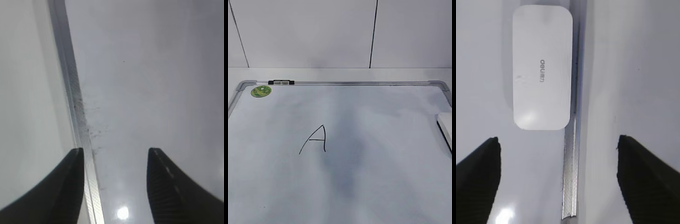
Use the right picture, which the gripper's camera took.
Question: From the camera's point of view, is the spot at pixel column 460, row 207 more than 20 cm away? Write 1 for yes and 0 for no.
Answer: 0

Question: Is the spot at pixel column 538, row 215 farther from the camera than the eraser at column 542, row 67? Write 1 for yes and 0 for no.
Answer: 1

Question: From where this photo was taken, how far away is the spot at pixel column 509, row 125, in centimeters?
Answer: 28.0 cm.

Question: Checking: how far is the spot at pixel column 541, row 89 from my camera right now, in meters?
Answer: 0.248 m.

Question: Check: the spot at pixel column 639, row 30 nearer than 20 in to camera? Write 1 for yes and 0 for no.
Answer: 1

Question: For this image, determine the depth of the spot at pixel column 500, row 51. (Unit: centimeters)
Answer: 26.4 cm.

